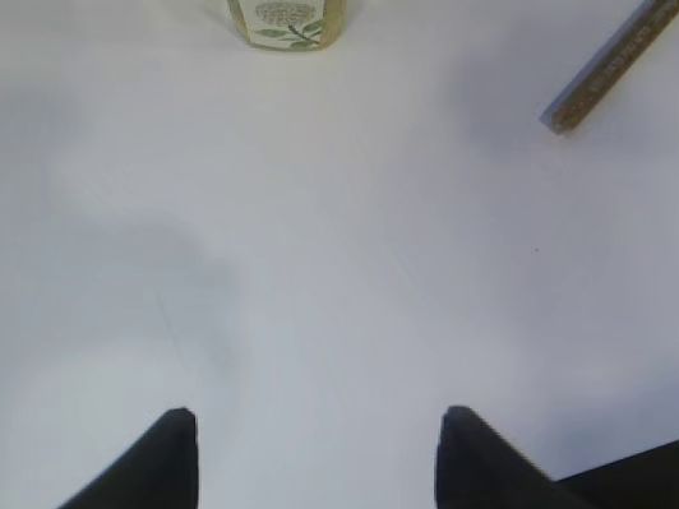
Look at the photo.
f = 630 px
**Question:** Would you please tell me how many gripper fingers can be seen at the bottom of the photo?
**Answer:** Two fingers

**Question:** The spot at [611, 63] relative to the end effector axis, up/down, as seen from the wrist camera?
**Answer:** Up: 6.2 cm.

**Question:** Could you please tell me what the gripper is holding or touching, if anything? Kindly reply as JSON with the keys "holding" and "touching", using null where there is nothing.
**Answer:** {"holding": null, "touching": null}

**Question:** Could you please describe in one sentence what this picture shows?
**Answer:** Two black gripper fingers are seen over a mostly bare white surface, with part of a container decorated with a plant design at the top edge and a brown stick-like object at the top right.

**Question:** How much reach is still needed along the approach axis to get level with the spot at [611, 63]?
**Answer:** 25.6 cm.

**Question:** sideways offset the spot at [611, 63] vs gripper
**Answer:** Right: 15.8 cm.

